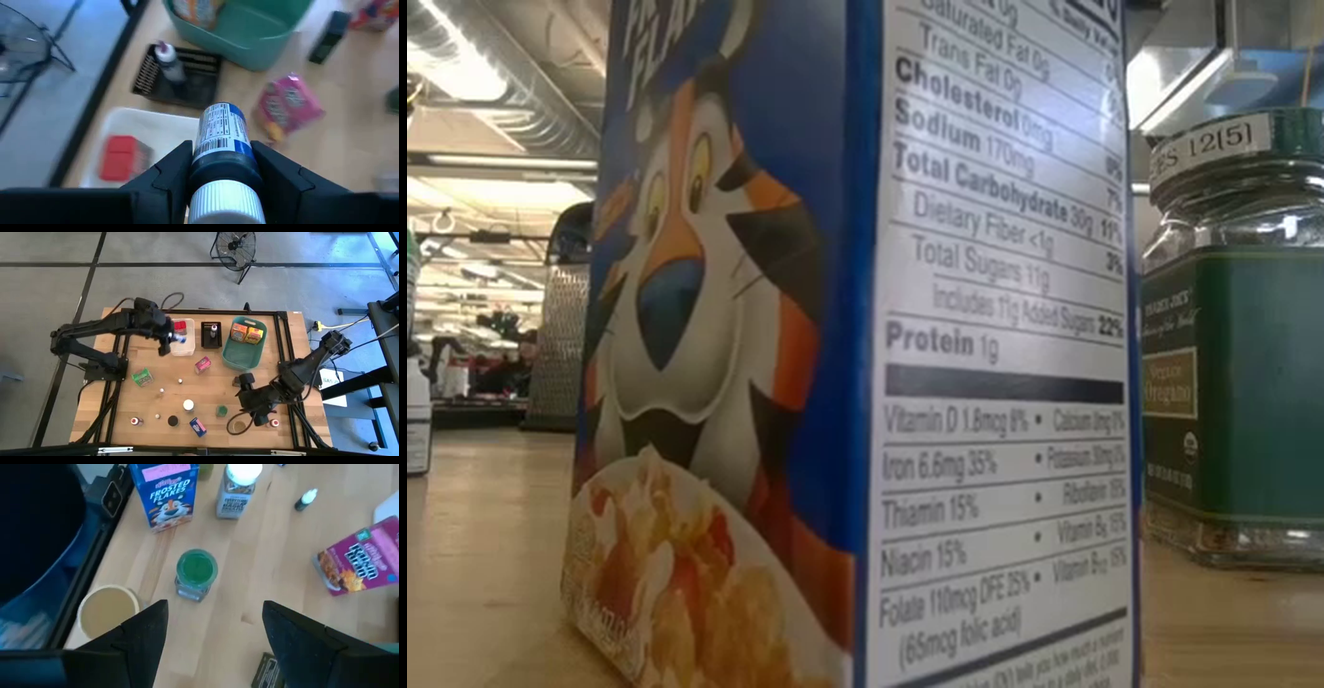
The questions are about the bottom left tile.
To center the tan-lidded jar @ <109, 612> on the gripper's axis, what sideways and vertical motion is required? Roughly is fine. left by 10 cm, down by 5 cm
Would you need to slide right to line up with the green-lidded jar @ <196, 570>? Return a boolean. false
